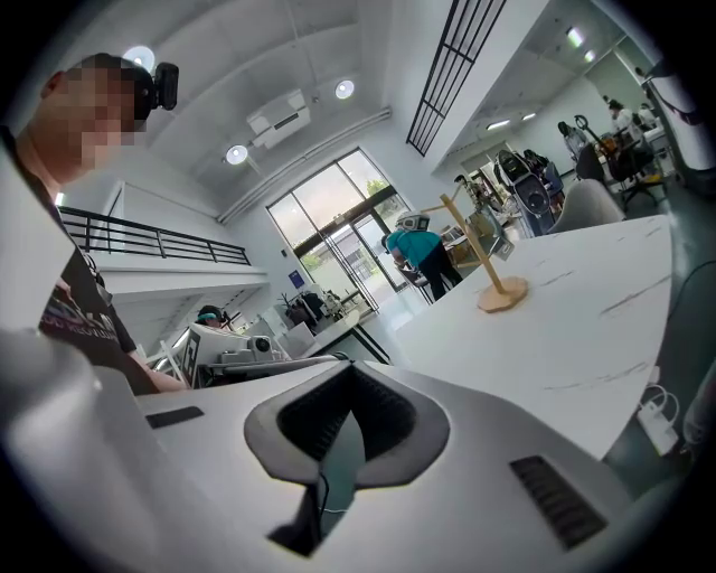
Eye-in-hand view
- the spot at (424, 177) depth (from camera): 4.14 m.
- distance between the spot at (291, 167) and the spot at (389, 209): 2.96 m.
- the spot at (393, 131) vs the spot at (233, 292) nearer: The spot at (233, 292).
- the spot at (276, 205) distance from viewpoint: 4.44 m.
